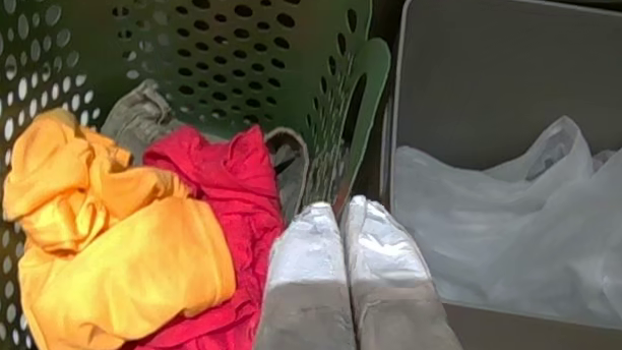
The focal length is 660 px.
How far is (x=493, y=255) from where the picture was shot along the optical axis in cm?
62.0

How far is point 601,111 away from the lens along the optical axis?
64.3 cm

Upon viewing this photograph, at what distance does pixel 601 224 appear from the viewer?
55.2cm

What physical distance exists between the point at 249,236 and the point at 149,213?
90mm

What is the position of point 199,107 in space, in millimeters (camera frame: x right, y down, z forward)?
(-126, -74, 737)

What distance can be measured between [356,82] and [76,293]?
277mm

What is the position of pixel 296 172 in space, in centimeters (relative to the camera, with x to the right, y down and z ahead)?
(-1.6, -0.2, 64.2)

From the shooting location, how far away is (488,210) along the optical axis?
0.667m

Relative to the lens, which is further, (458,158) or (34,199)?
(458,158)

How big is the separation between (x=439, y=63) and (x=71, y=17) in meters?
0.332

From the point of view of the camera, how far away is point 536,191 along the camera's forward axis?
63.0 centimetres

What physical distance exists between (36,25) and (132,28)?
10.6 cm

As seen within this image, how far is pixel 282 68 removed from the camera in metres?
0.659

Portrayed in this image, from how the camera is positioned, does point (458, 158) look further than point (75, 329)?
Yes

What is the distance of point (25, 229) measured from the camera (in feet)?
1.707

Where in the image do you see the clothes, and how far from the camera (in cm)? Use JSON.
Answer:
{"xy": [122, 266], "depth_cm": 52.8}

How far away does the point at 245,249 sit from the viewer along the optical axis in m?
0.576
